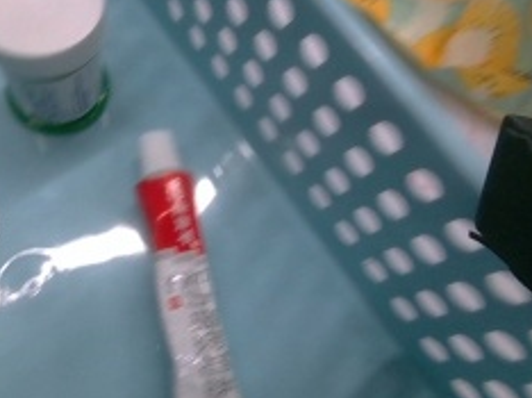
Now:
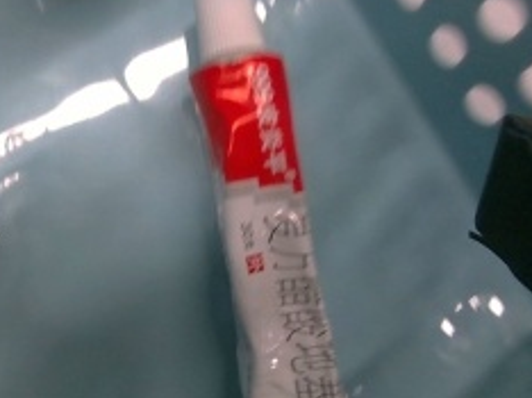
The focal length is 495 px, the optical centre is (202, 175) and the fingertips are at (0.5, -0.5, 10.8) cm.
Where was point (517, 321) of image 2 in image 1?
[377, 352]
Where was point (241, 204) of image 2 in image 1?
[165, 264]
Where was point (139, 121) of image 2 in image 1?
[104, 222]
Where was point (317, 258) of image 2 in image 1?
[218, 301]
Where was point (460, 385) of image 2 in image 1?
out of view
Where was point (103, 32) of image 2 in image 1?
[81, 165]
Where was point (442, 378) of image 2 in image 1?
[324, 394]
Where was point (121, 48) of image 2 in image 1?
[93, 175]
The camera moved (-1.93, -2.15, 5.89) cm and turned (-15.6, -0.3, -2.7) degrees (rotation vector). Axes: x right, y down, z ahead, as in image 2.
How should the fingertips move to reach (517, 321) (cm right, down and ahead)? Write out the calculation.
In image 1: (377, 352)
Lens distortion: small
With the camera's turn undone = (377, 352) rotated by (15.6, 0.3, 2.7) degrees = (365, 218)
Disparity in x = 365 - 517 = -152 px
Pixels from centre = 365 - 202 = 163 px
Depth = (focal length × move right - pixels from centre × move ahead) / disparity = (495 × (-1.93) - 163 × 5.89) / (-152) = (-955.35 - 960.07) / (-152) = -1915.42 / (-152) = 12.6 cm
Right of the camera = (x - centre x) × depth / focal length = (517 - 202) × 12.6 / 495 = 8.0 cm
Down from the camera = (y - centre y) × depth / focal length = (321 - 175) × 12.6 / 495 = 3.7 cm
From the fingertips = (right, down, depth) - fingertips = (8.0, 3.7, 12.6) - (0.5, -0.5, 10.8) = (7.5, 4.2, 1.8) cm
Would the fingertips close on that exact spot? no
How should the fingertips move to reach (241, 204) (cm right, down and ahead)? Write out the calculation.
In image 1: (165, 264)
Lens distortion: small
With the camera's turn undone = (165, 264) rotated by (15.6, 0.3, 2.7) degrees = (167, 126)
Disparity in y = 126 - 204 = -78 px
Pixels from centre = 126 - 175 = -49 px
Depth = (focal length × move down - pixels from centre × move ahead) / disparity = (495 × (-2.15) - (-49) × 5.89) / (-78) = (-1064.25 - (-288.61)) / (-78) = -775.64 / (-78) = 9.9 cm
Right of the camera = (x - centre x) × depth / focal length = (241 - 202) × 9.9 / 495 = 0.8 cm
Down from the camera = (y - centre y) × depth / focal length = (204 - 175) × 9.9 / 495 = 0.6 cm
From the fingertips = (right, down, depth) - fingertips = (0.8, 0.6, 9.9) - (0.5, -0.5, 10.8) = (0.3, 1.1, -0.9) cm
Would the fingertips close on that exact spot? yes
